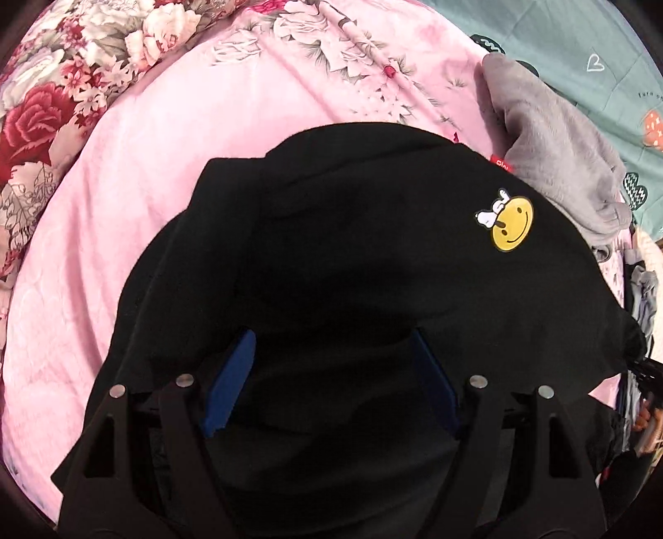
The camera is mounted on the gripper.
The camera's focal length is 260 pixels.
Q: Which one is farther, camera-wise: the spot at pixel (x=160, y=193) or the spot at pixel (x=139, y=276)?
A: spot at pixel (x=160, y=193)
Q: Which one is farther, camera-wise: the spot at pixel (x=173, y=388) or the pink floral bedsheet seen at (x=137, y=174)?
A: pink floral bedsheet seen at (x=137, y=174)
Q: Which one is farther, camera-wise: the spot at pixel (x=162, y=359) or the spot at pixel (x=306, y=423)?
A: spot at pixel (x=306, y=423)
Q: Find out if the spot at pixel (x=385, y=307) is farther than 20 cm from the camera
A: no
